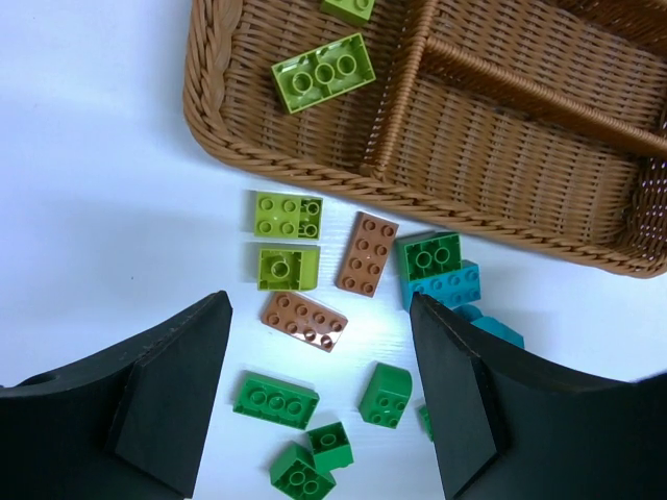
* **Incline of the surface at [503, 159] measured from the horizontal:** 0°
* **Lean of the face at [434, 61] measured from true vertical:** 2°
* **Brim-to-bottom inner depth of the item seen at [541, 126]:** 57 millimetres
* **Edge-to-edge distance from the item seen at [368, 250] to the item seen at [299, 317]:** 19 millimetres
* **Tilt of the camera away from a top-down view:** 18°
